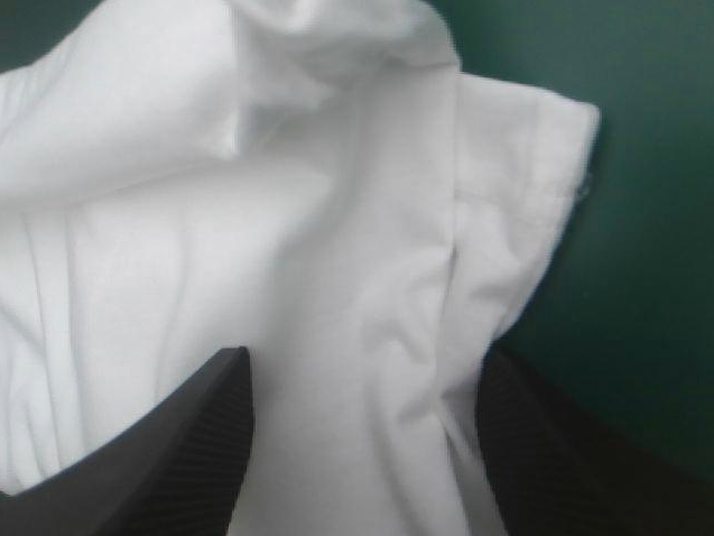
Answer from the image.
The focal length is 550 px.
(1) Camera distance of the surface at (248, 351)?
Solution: I'd estimate 12.4 cm.
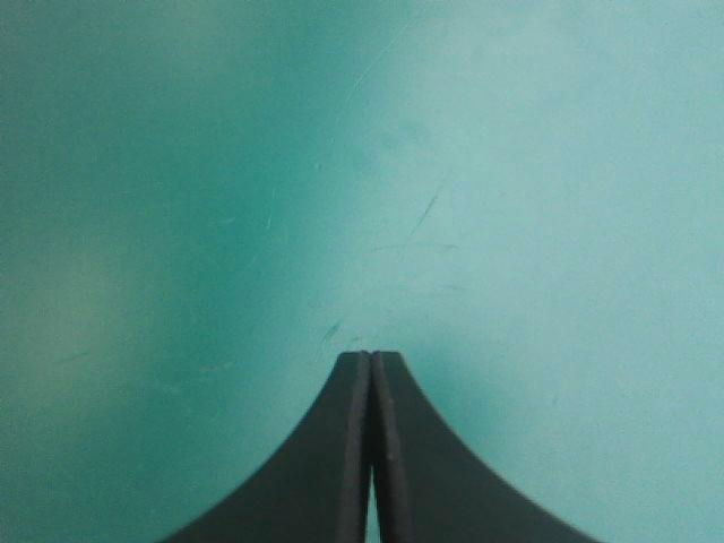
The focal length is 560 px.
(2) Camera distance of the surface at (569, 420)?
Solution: I'd estimate 27.1 cm.
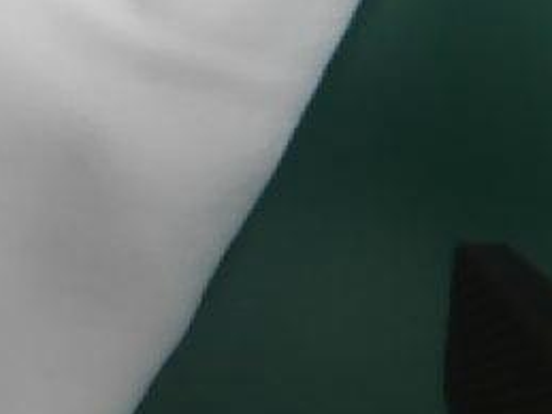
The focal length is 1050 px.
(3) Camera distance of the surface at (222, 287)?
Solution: I'd estimate 19.2 cm.
